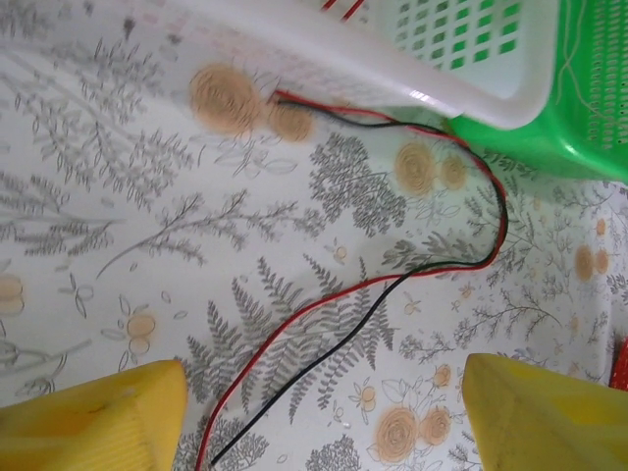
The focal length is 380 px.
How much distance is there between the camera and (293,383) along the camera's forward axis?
0.758 feet

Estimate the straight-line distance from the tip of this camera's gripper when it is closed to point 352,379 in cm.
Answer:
17.4

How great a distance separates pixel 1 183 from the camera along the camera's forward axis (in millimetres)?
164

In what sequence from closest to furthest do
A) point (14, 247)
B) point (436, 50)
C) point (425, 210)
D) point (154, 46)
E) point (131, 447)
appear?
1. point (131, 447)
2. point (14, 247)
3. point (154, 46)
4. point (436, 50)
5. point (425, 210)

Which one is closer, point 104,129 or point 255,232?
point 104,129

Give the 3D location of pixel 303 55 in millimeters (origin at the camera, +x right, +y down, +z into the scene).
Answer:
(-5, -60, 126)

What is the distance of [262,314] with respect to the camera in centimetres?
22.4

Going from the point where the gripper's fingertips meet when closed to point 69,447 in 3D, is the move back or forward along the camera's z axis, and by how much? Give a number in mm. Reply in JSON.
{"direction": "back", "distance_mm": 36}

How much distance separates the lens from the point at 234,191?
0.710ft

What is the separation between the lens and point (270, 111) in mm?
228

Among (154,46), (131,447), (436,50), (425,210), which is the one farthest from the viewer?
(425,210)

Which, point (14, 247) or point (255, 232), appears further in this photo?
point (255, 232)

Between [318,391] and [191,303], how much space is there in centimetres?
9.9

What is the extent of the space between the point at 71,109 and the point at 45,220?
0.05 m

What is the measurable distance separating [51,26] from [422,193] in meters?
0.24

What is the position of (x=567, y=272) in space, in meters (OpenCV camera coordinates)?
(0.260, 0.038, 0.393)

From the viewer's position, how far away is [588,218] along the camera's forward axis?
16.43 inches

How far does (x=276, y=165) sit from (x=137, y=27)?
9.9cm

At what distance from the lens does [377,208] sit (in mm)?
268

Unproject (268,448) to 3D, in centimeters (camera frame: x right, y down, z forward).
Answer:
(-2.9, 12.5, 22.4)

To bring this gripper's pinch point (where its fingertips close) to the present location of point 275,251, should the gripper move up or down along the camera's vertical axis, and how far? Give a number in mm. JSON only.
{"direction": "up", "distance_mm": 25}

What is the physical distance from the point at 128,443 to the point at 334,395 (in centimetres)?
19.6

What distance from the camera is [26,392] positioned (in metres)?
0.17

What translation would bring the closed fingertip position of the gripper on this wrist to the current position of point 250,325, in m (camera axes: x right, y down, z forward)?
(-0.040, 0.017, 0.126)

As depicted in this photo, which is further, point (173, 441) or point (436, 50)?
point (436, 50)

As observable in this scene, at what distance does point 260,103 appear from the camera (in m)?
0.23

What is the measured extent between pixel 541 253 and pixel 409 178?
0.18 meters
